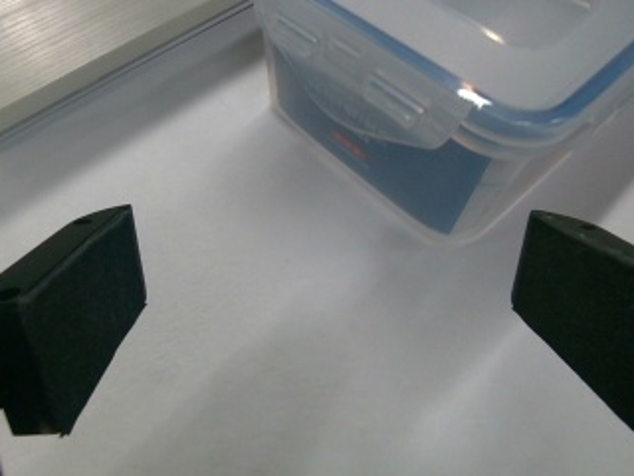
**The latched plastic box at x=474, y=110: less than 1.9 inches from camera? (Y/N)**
N.

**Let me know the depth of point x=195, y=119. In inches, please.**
7.7

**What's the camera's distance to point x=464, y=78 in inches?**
4.4

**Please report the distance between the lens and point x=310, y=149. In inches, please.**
7.4

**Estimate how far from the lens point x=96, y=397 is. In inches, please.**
5.0

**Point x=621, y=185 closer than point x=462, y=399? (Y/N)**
N.

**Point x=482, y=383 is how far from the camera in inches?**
5.4

